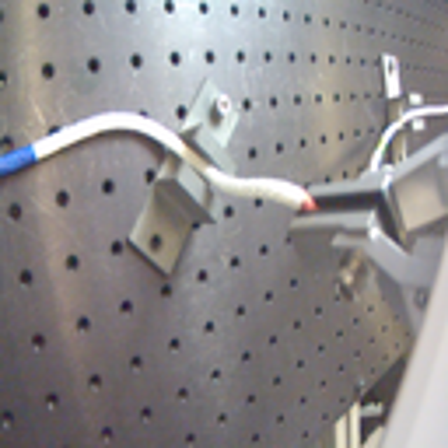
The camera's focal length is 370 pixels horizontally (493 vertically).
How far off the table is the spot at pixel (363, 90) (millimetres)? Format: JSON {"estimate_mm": 0}
